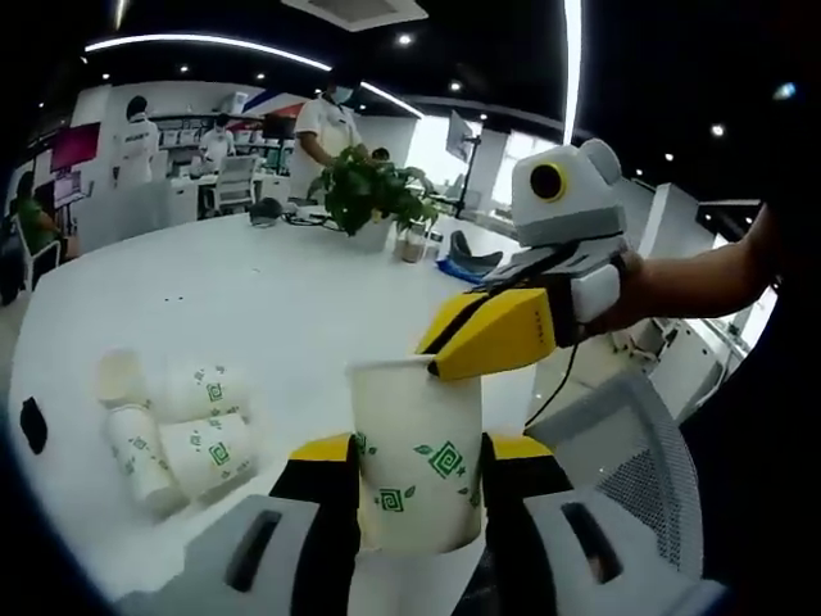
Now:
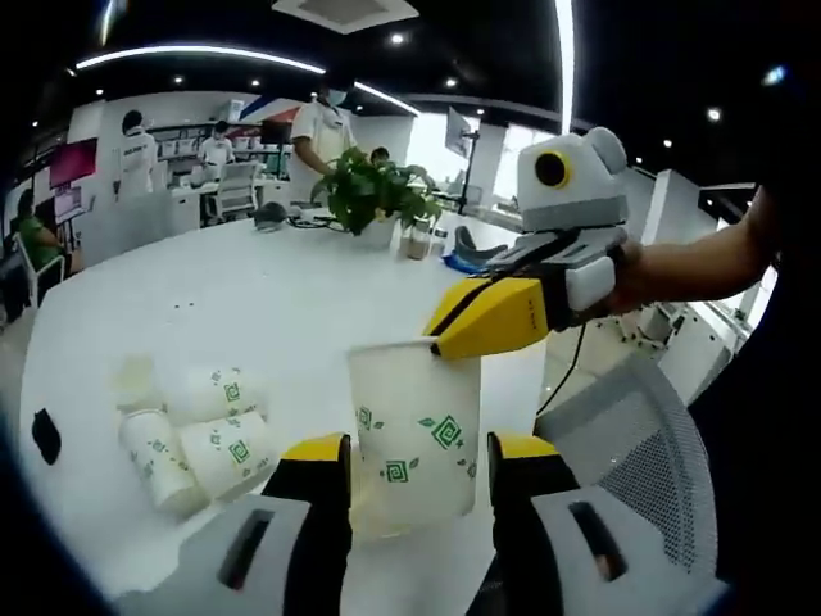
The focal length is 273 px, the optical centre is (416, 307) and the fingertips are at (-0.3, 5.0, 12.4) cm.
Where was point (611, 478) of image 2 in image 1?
[600, 490]
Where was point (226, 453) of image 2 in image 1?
[206, 455]
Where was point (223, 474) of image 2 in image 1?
[203, 475]
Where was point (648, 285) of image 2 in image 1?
[649, 298]
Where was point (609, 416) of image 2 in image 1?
[601, 429]
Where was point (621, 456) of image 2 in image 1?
[611, 469]
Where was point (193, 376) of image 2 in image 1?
[177, 373]
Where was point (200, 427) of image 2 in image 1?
[181, 427]
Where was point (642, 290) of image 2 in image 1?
[643, 304]
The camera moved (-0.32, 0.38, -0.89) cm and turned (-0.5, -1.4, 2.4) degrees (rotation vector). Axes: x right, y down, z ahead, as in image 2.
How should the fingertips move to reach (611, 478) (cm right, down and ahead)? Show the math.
Same point in image 1: (600, 490)
Lens distortion: too large to triangulate
Estimated depth: about 17.4 cm
Right of the camera: about 19.0 cm
Down from the camera: about 16.6 cm
Offset = (right, down, depth) - fingertips = (19.0, 16.6, 17.4) - (-0.3, 5.0, 12.4) = (19.3, 11.6, 5.0) cm
Would closing now pinch that exact spot? no
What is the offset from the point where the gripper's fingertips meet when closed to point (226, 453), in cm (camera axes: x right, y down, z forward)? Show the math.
Same point in image 1: (206, 455)
Lens distortion: too large to triangulate
Estimated depth: about 15.6 cm
Right of the camera: about -15.4 cm
Down from the camera: about 11.8 cm
Offset = (right, down, depth) - fingertips = (-15.4, 11.8, 15.6) - (-0.3, 5.0, 12.4) = (-15.1, 6.8, 3.2) cm
Would closing now pinch that exact spot? no
